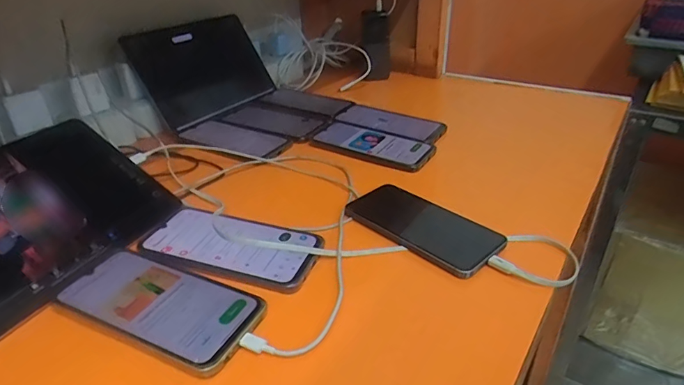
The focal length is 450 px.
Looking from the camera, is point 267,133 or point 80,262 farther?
point 267,133

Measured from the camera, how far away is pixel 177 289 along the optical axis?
393 mm

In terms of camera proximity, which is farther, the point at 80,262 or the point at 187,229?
the point at 187,229

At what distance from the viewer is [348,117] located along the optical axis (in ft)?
2.34

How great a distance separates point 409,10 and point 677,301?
0.85 metres

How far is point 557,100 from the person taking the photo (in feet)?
2.74

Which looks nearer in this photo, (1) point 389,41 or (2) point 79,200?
(2) point 79,200

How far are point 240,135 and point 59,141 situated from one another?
0.805ft

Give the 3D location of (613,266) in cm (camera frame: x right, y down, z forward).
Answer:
(61.6, 16.8, 103.0)

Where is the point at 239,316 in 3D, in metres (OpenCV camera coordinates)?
(-0.082, 0.099, 0.363)

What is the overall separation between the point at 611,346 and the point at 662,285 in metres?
0.22

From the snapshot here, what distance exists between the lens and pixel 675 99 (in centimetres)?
72.0

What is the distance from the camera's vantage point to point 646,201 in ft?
3.75

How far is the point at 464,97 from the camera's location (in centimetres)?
96.8

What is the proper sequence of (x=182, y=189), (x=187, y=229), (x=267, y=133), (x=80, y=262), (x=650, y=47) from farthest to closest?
(x=650, y=47) → (x=267, y=133) → (x=182, y=189) → (x=187, y=229) → (x=80, y=262)

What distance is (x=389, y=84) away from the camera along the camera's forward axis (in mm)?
918

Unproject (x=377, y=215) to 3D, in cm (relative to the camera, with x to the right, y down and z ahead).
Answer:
(3.8, 2.5, 49.3)

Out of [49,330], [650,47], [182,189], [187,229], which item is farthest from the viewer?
[650,47]

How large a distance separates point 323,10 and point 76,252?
78.2cm

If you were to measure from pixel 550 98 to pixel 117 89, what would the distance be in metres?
0.74

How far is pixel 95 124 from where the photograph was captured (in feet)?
2.18

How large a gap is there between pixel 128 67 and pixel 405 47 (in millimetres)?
521

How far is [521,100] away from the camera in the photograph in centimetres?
89.4
